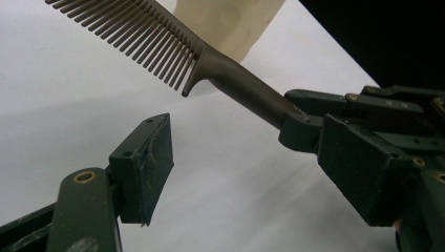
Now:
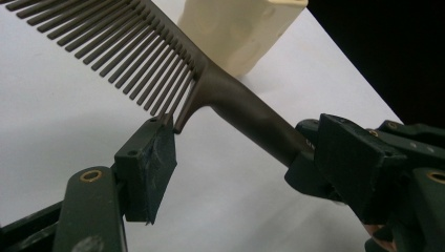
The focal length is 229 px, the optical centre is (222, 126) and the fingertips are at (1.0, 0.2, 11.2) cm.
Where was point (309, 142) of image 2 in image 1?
[296, 106]
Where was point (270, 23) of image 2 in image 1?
[257, 8]
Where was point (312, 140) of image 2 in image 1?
[299, 105]
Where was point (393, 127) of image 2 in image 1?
[371, 91]
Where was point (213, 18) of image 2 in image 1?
[204, 7]
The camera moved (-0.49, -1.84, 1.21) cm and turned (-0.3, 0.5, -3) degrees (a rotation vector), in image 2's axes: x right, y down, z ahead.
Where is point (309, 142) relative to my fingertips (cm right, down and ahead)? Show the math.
Same point in image 1: (296, 106)
Lens distortion: small
Without the rotation = (296, 106) rotated by (0.3, -0.5, 3) degrees = (295, 109)
Disparity in y = 109 - 142 = -33 px
Pixels from centre = 109 - 126 = -17 px
Depth = (focal length * move down - pixels from centre * move ahead) / disparity = (229 * (-1.84) - (-17) * 1.21) / (-33) = (-421.36 - (-20.57)) / (-33) = -400.79 / (-33) = 12.1 cm
Right of the camera = (x - centre x) * depth / focal length = (309 - 222) * 12.1 / 229 = 4.6 cm
Down from the camera = (y - centre y) * depth / focal length = (142 - 126) * 12.1 / 229 = 0.8 cm
Offset = (right, down, depth) - fingertips = (4.6, 0.8, 12.1) - (1.0, 0.2, 11.2) = (3.6, 0.6, 0.9) cm
Between the fingers? maybe
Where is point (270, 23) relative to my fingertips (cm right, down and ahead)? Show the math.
Same point in image 1: (257, 8)
Lens distortion: small, but the parallax is too slight for a reliable depth
Depth ≈ 19.5 cm
Right of the camera = (x - centre x) * depth / focal length = (270 - 222) * 19.5 / 229 = 4.1 cm
Down from the camera = (y - centre y) * depth / focal length = (23 - 126) * 19.5 / 229 = -8.8 cm
Offset = (right, down, depth) - fingertips = (4.1, -8.8, 19.5) - (1.0, 0.2, 11.2) = (3.1, -9.0, 8.3) cm
Between the fingers? no
